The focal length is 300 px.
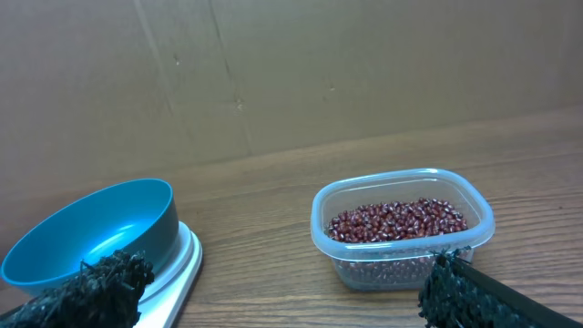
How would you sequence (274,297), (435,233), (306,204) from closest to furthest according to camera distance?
(435,233), (274,297), (306,204)

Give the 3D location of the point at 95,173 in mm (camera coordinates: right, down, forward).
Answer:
(-466, 27, 706)

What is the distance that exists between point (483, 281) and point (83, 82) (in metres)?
0.745

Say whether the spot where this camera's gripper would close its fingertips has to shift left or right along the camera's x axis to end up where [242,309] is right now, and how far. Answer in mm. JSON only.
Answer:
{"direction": "left", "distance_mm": 47}

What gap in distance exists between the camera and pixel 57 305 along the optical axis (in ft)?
0.202

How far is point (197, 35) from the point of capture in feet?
1.825

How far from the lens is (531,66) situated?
53.1 cm

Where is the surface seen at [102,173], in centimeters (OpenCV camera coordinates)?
(-44.7, 2.7, 70.4)

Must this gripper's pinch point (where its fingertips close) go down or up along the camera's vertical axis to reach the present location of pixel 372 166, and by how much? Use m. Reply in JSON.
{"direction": "up", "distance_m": 0.028}

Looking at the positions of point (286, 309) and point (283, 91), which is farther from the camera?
point (283, 91)

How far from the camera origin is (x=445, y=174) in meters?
0.310

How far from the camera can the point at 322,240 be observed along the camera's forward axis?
26.1 cm

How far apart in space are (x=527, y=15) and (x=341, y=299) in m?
0.564

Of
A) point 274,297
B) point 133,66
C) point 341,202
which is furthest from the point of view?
point 133,66

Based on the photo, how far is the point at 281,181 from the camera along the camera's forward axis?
51.8cm

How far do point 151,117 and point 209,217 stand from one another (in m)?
0.302

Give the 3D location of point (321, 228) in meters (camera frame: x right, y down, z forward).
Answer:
(0.031, 0.063, 0.283)

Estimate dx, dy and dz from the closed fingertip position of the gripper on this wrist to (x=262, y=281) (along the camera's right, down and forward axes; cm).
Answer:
(-2.9, 9.7, 23.1)

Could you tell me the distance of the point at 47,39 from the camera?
0.578 metres

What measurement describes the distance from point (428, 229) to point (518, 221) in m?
0.130

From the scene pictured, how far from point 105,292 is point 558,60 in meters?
0.727

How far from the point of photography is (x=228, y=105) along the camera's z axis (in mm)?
608

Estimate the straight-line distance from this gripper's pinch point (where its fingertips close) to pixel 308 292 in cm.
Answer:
22.8

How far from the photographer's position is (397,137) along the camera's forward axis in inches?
22.82

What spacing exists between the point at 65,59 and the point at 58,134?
178 millimetres

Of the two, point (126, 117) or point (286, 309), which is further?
point (126, 117)

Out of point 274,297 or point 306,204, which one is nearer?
point 274,297
